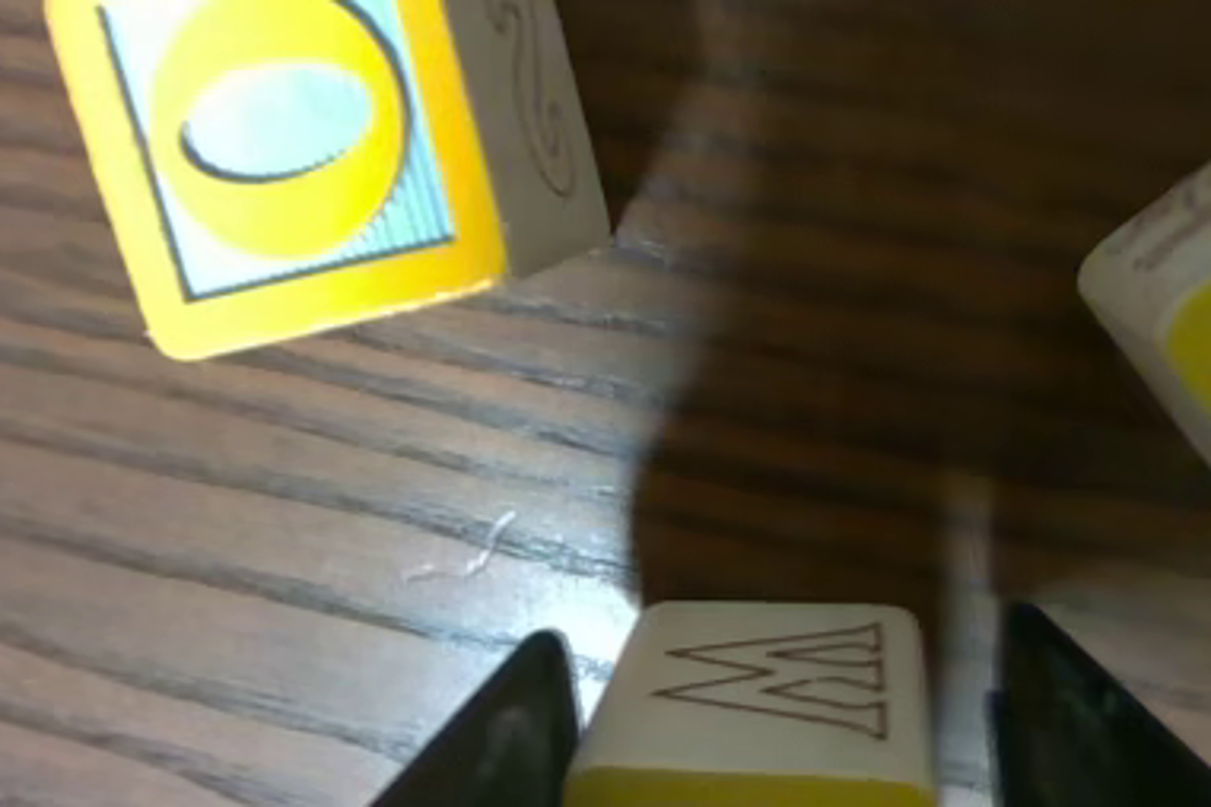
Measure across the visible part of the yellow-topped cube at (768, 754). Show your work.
True size ~ 2.7 cm
Opposite edges: (576, 754), (932, 754)
Size in pixels = 932 - 576 = 356 px
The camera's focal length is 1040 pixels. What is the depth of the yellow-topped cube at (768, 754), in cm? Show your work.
Distance = focal length * true size / size in pixels = 1040 * 2.7 / 356 = 7.9 cm
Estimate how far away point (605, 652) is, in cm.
11.2
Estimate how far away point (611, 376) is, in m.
0.11
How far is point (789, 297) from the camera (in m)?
0.10
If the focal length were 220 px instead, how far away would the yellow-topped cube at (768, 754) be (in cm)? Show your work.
Distance = focal length * true size / size in pixels = 220 * 2.7 / 356 = 1.7 cm
